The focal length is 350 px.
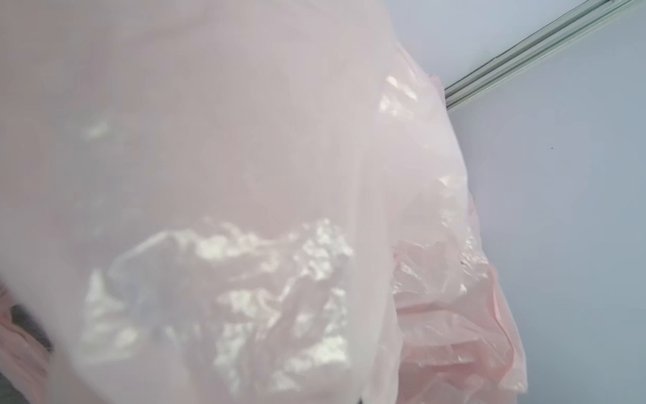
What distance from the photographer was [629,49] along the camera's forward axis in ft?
1.950

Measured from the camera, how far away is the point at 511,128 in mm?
698

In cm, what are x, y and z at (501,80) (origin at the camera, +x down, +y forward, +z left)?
(-23.1, 71.7, -36.5)

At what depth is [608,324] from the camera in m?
0.545

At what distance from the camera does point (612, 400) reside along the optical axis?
1.728 ft

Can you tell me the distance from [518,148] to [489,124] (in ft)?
0.259

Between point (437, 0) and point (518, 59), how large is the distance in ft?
0.796

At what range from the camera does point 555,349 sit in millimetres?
584

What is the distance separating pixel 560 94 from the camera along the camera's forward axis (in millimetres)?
652

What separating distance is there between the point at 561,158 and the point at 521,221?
4.88 inches

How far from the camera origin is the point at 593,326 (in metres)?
0.558

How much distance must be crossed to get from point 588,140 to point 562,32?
19.4 centimetres

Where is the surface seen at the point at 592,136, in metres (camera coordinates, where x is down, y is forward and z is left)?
(-0.106, 0.609, -0.471)

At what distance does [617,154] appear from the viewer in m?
0.581

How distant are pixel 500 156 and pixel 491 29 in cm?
22.3

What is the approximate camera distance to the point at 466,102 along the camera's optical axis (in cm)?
76.5

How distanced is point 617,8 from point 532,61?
13.7cm

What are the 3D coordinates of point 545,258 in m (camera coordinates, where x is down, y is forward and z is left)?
(0.096, 0.618, -0.400)
